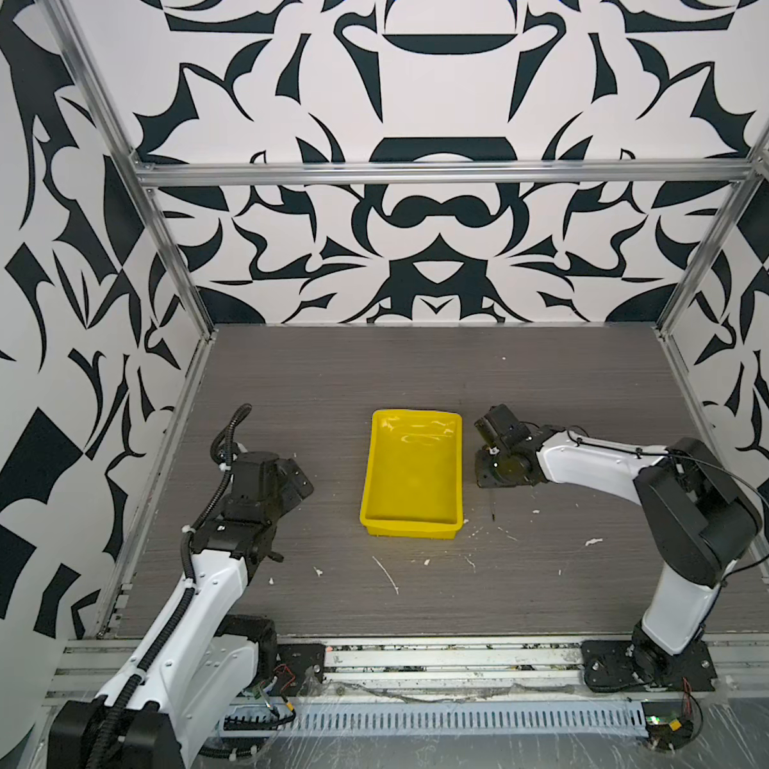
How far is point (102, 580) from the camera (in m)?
0.889
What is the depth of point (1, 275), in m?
0.671
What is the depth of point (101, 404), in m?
0.888
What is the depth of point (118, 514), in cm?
92.4
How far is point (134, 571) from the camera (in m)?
0.869
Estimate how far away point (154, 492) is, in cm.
100.8
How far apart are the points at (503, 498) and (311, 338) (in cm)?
61.8
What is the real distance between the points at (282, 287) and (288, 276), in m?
0.037
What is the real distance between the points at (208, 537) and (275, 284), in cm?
73.2
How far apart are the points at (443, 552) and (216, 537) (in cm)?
42.8
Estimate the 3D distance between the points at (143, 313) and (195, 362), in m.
0.241
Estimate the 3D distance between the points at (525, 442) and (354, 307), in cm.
67.3
